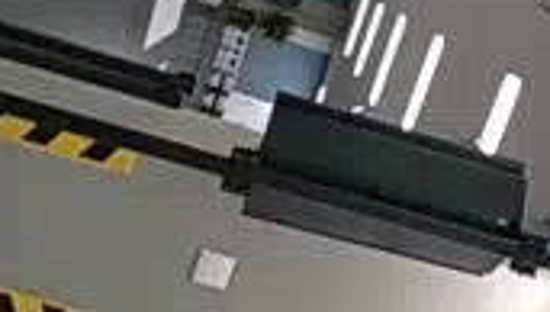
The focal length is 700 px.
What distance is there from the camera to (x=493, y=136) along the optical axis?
14.227 ft

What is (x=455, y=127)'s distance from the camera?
522.0cm

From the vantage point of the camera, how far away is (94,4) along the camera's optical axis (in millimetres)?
4510

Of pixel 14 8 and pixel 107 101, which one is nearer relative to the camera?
pixel 107 101

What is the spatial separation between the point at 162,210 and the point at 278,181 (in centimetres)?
90.6

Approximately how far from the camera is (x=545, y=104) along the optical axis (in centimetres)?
370.2

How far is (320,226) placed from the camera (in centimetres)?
181.2

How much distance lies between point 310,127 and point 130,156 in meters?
0.87

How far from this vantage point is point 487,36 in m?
5.06

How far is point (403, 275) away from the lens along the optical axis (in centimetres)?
252.5

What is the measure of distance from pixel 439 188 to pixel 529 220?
1987mm

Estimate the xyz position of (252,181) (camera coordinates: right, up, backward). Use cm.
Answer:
(-4.5, -5.8, -165.3)

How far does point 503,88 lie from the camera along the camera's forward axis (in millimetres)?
4395

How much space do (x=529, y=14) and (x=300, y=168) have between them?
3211 millimetres

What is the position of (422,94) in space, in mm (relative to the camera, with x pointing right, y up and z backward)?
(1403, 579, -6446)

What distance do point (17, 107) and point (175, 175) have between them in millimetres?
809

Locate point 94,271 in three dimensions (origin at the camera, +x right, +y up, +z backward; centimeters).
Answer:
(-59.9, -39.3, -253.3)

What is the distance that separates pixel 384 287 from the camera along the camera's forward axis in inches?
100.13

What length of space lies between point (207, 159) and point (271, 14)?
33.005 ft
